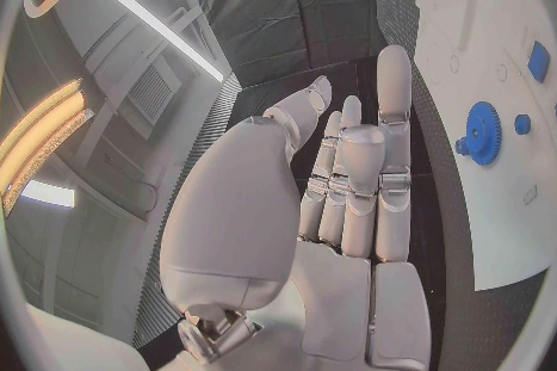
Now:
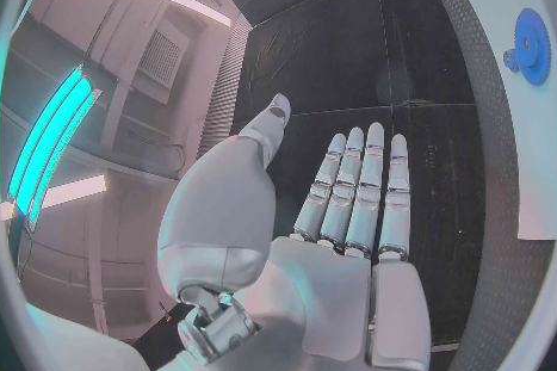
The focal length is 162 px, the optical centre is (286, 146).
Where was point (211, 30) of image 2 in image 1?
[203, 80]
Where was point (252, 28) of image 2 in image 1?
[241, 89]
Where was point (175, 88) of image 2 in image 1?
[159, 127]
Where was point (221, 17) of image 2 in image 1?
[214, 71]
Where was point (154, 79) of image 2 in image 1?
[140, 111]
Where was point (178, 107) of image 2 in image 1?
[158, 147]
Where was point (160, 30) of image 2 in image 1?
[155, 65]
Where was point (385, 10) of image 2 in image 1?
[362, 91]
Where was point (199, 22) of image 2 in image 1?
[193, 69]
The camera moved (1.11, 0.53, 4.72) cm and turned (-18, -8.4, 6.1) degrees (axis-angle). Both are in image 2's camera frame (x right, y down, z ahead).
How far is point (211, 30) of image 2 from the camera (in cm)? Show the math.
In image 1: (203, 80)
Lens distortion: too large to triangulate
Depth: about 195.5 cm
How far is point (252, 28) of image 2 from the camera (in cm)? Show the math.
In image 1: (241, 89)
Lens distortion: too large to triangulate
Depth: about 136.3 cm
